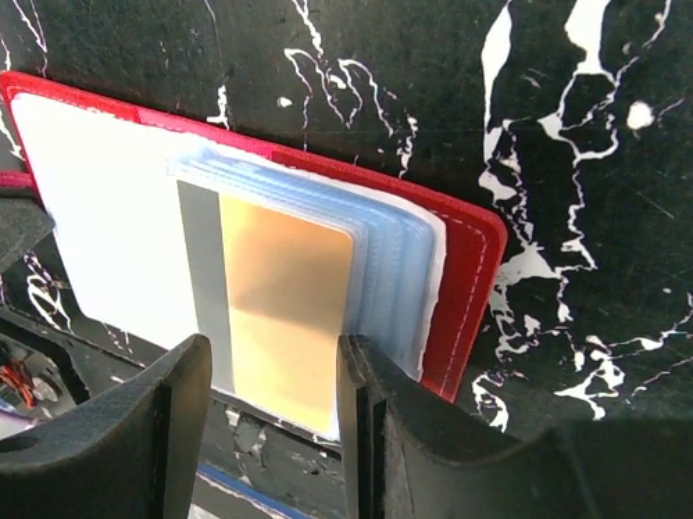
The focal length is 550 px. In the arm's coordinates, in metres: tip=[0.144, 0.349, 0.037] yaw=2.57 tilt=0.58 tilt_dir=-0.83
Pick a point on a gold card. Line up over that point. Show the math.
Gold card: pixel (288, 264)
Where the gripper would land: (300, 311)
Error right in the picture: about -0.005 m
Error up in the picture: about 0.016 m
Picture right, in the arm's axes = (cos(yaw), sin(yaw)) = (cos(2.57), sin(2.57)) = (-0.841, 0.541)
Picture up, in the arm's axes = (-sin(yaw), cos(yaw)) = (-0.541, -0.841)
Move = error right * picture right + error up * picture up = -0.005 * (-0.841, 0.541) + 0.016 * (-0.541, -0.841) = (-0.004, -0.016) m
New position = tip + move = (0.144, 0.349) + (-0.004, -0.016) = (0.140, 0.333) m
Length of the move = sqrt((-0.004)^2 + (-0.016)^2) = 0.016 m
Already lined up (within 0.02 m)? 0.016 < 0.02, so yes
